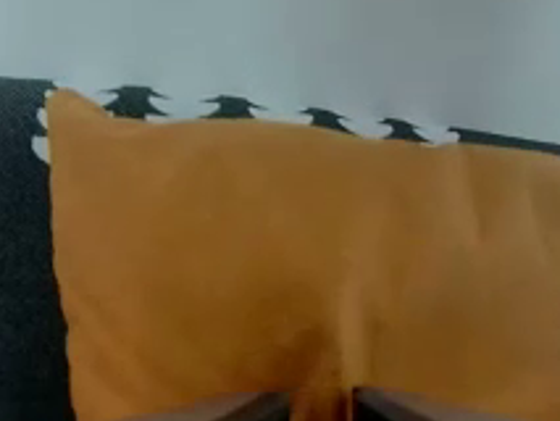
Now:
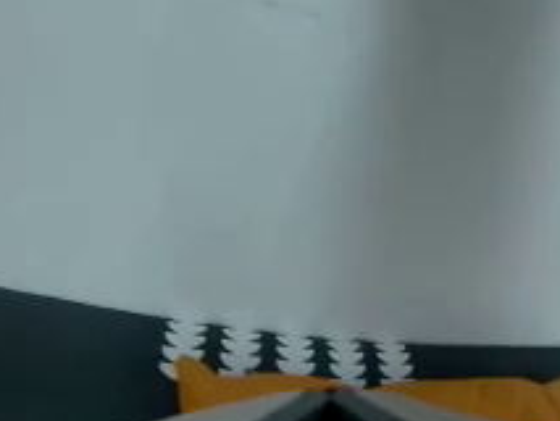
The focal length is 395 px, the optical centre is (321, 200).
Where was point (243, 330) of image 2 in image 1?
[189, 94]
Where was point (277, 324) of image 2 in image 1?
[248, 87]
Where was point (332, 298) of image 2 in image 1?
[338, 36]
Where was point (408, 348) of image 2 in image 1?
[457, 131]
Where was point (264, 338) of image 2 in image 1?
[227, 105]
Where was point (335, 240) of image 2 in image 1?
out of view
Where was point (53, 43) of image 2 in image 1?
out of view
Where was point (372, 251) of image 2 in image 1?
out of view
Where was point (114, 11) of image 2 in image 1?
out of view
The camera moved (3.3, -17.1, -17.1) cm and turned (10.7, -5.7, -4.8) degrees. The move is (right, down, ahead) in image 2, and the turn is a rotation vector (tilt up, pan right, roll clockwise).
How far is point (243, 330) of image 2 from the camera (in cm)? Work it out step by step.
Same point in image 1: (189, 94)
Lens distortion: too large to triangulate
Depth ≈ 43.0 cm
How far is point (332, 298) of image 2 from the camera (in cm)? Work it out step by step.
Same point in image 1: (338, 36)
Lens distortion: too large to triangulate
Depth ≈ 44.2 cm
